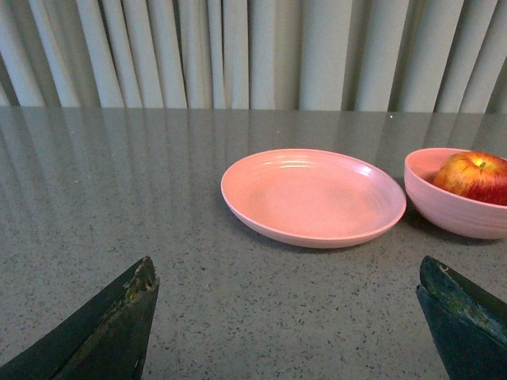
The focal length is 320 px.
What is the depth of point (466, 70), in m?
0.66
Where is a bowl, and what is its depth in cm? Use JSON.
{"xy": [455, 212], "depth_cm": 27.4}
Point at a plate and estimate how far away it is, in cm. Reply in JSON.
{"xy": [313, 199], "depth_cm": 36.2}
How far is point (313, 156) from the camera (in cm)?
42.1
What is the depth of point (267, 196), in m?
0.36
